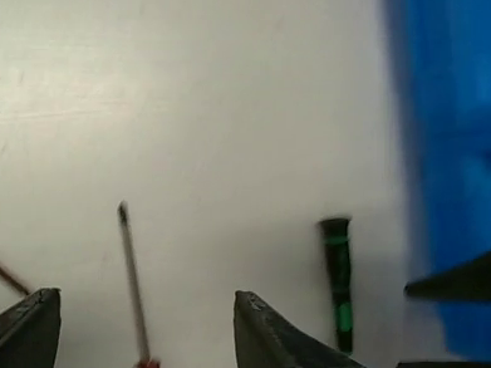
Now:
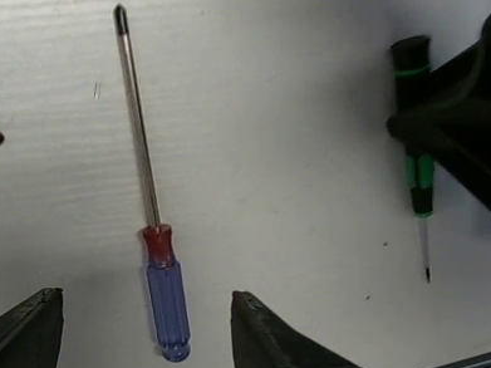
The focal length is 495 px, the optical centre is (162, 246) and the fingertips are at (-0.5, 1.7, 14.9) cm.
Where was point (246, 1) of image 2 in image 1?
[214, 202]
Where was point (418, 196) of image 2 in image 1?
[342, 337]
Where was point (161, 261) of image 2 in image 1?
out of view
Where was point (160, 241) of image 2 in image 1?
out of view
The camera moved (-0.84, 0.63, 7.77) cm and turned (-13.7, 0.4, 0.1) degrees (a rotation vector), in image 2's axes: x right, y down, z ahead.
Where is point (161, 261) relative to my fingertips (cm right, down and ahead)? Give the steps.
Match in image 1: out of view, so can't triangulate
Depth by eye ~ 24.4 cm
Right of the camera = (x - centre x) * depth / focal length = (161 - 162) * 24.4 / 495 = 0.0 cm
Down from the camera = (y - centre y) * depth / focal length = (261 - 246) * 24.4 / 495 = 0.7 cm
Offset = (right, down, depth) - fingertips = (0.0, 0.7, 24.4) - (-0.5, 1.7, 14.9) = (0.5, -1.0, 9.5) cm
If I closed now, would that point be between the fingertips? no
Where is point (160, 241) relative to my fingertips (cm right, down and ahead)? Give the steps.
Match in image 1: out of view, so can't triangulate
Depth by eye ~ 24.0 cm
Right of the camera = (x - centre x) * depth / focal length = (160 - 162) * 24.0 / 495 = -0.1 cm
Down from the camera = (y - centre y) * depth / focal length = (241 - 246) * 24.0 / 495 = -0.2 cm
Offset = (right, down, depth) - fingertips = (-0.1, -0.2, 24.0) - (-0.5, 1.7, 14.9) = (0.4, -1.9, 9.1) cm
If I closed now, would that point be between the fingertips? no
